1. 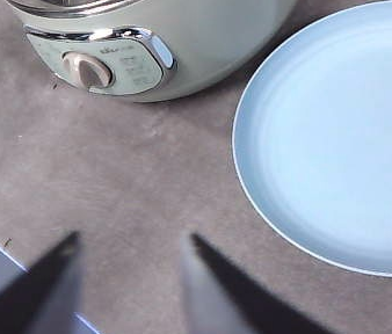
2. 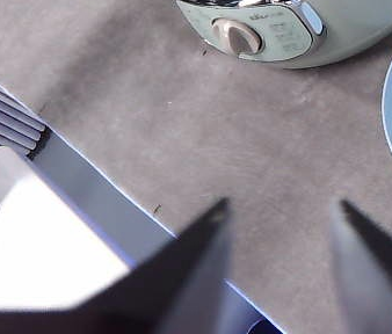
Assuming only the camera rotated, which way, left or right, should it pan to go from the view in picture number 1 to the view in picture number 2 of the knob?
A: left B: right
A: left
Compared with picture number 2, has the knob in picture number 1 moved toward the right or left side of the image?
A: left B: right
A: left
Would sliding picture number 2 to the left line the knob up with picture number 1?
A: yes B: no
A: yes
